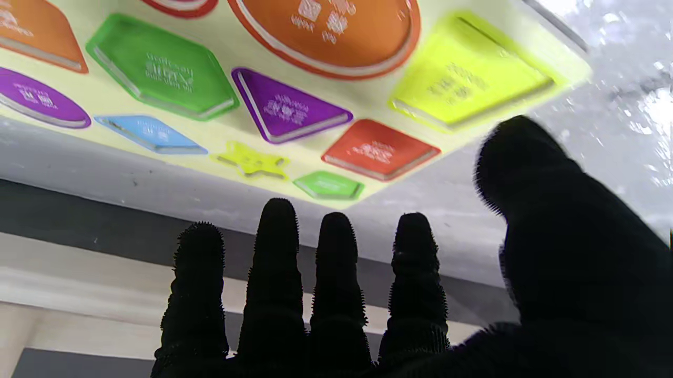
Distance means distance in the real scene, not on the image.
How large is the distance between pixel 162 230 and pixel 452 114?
34.2cm

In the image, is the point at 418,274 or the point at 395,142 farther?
the point at 395,142

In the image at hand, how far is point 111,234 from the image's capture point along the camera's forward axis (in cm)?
31.6

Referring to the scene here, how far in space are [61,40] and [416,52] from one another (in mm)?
138

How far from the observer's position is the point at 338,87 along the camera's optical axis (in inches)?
4.71

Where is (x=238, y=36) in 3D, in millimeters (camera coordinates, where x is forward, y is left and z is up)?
(101, 33, 55)

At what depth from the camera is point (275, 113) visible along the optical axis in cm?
14.1

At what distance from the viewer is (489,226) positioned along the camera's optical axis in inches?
10.13

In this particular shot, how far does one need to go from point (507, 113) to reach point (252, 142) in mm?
131

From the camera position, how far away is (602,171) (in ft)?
0.483

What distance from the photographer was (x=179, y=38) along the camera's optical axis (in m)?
0.105

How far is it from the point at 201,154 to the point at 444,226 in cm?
21.7

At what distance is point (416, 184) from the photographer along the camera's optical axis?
0.197m

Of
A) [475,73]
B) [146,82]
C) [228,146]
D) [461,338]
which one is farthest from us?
[461,338]

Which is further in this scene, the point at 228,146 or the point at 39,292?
the point at 39,292

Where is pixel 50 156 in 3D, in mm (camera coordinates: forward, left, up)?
(221, 219, 28)

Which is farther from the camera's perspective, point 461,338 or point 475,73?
point 461,338

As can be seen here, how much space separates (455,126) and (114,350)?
379 mm

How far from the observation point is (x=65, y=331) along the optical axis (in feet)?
0.921

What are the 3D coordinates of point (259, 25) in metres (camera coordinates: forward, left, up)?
(0.097, 0.024, 0.056)

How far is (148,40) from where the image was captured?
10.8 cm

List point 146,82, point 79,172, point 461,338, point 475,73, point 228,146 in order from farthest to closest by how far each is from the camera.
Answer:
point 461,338 > point 79,172 > point 228,146 > point 146,82 > point 475,73
